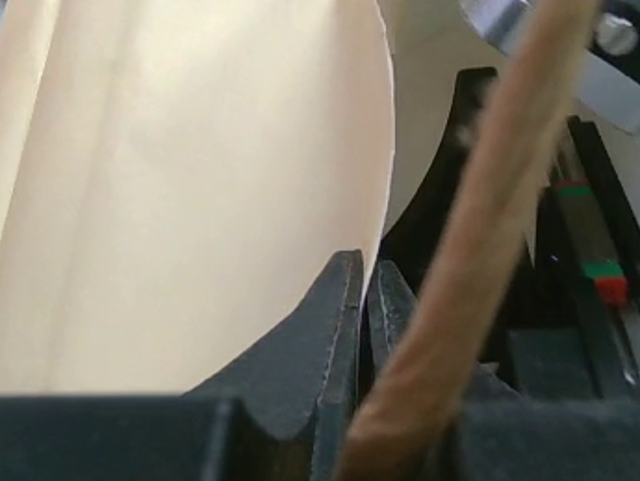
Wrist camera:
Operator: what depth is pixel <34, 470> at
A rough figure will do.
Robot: Depth: 0.03 meters.
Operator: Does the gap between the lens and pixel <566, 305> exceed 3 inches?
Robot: Yep.
